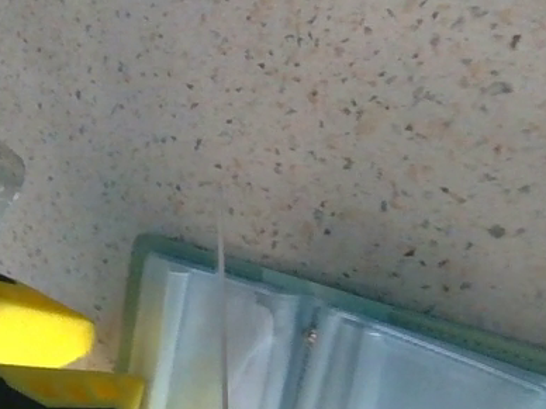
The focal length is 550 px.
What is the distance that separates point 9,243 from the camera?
259 mm

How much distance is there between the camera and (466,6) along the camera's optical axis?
0.511 feet

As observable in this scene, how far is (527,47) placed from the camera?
0.483 ft

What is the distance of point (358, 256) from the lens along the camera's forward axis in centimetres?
16.6

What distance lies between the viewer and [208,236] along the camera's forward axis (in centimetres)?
19.5

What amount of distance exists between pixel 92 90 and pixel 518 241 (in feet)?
0.57

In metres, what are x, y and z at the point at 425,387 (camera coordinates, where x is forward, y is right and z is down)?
(0.151, 0.042, 0.050)

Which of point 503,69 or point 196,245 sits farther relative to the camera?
point 196,245

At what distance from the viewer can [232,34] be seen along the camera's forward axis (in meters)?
0.20

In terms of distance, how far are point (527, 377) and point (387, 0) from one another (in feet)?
0.36

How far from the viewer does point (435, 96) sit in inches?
6.23

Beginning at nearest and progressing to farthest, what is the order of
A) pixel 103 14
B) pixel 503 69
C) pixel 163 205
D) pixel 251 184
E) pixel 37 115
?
pixel 503 69 < pixel 251 184 < pixel 163 205 < pixel 103 14 < pixel 37 115

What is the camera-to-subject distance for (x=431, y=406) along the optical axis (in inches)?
5.89

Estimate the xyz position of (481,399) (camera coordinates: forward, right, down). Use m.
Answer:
(0.143, 0.054, 0.051)

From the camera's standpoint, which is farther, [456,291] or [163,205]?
[163,205]

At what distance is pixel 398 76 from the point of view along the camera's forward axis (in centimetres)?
16.4

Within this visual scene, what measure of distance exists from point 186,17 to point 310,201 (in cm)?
8.8

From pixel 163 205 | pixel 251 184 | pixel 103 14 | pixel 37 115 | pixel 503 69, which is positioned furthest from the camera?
pixel 37 115

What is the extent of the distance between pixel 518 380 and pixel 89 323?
0.501 feet

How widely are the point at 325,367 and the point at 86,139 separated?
0.461ft

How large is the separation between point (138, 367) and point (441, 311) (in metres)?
0.12

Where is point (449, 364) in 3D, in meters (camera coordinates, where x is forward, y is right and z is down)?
(0.149, 0.047, 0.043)

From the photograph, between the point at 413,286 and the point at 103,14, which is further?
the point at 103,14
